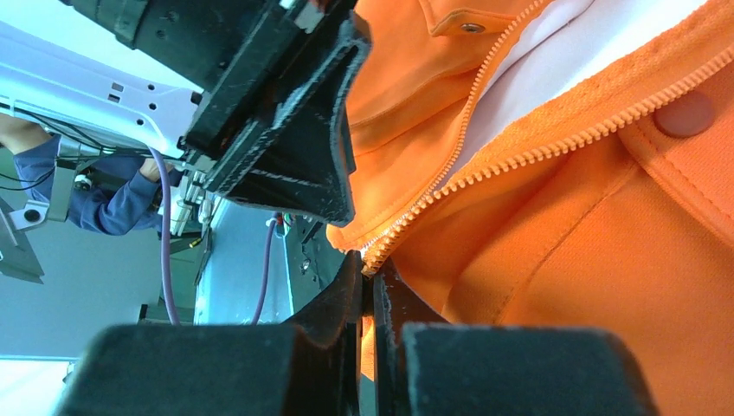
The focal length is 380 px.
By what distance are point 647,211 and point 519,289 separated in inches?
2.21

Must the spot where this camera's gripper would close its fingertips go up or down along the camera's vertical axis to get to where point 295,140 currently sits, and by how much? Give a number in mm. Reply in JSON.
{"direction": "up", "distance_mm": 52}

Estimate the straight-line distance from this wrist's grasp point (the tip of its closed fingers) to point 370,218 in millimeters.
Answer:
115

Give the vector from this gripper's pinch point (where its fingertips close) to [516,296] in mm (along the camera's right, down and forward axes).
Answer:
(64, 18, 13)

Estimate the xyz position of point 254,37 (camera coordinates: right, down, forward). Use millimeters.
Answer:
(-42, -63, 134)

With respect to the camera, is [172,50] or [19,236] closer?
[172,50]

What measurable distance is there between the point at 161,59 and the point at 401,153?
0.510 ft

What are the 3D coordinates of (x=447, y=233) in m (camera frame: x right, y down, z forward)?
(0.031, 0.008, 0.150)

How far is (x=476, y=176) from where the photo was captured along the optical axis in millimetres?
116

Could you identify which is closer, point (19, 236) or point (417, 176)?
point (417, 176)

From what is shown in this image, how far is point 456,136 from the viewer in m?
0.22

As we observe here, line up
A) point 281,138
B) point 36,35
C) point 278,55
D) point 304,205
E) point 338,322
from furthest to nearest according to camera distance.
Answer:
point 36,35 → point 304,205 → point 281,138 → point 278,55 → point 338,322

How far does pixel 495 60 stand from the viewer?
196mm

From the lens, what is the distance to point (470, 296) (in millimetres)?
170

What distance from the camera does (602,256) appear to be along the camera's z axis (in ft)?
0.48

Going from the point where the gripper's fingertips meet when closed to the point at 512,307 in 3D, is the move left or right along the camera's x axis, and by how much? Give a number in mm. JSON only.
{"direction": "right", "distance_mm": 63}

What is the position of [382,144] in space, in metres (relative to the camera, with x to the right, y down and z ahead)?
(0.008, -0.049, 0.271)

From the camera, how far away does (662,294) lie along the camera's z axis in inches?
5.21

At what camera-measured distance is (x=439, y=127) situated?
24.8cm

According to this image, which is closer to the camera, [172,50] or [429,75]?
[172,50]

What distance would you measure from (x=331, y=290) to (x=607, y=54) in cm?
18.2

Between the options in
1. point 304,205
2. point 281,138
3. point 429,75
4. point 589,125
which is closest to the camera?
point 589,125

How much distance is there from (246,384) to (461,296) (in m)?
0.15

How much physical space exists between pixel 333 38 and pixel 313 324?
0.341ft

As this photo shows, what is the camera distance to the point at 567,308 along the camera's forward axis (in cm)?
15.2

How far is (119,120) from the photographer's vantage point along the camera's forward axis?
362 millimetres
